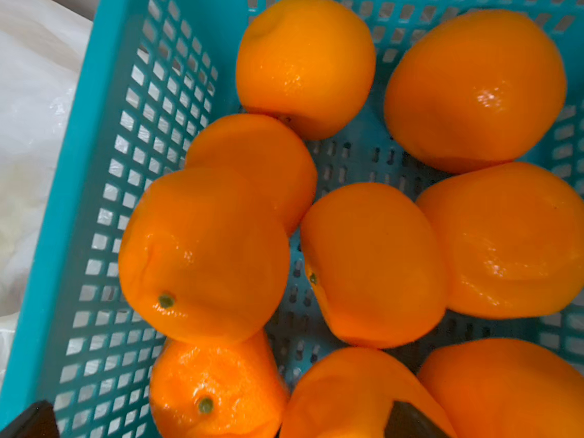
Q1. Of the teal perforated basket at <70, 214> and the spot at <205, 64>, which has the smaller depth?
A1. The teal perforated basket at <70, 214>.

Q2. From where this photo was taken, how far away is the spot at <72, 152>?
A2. 125 millimetres.

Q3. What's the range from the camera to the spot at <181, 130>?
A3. 191 millimetres.

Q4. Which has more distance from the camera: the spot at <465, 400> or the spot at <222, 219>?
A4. The spot at <465, 400>.

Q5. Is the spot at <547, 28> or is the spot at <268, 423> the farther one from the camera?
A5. The spot at <547, 28>.

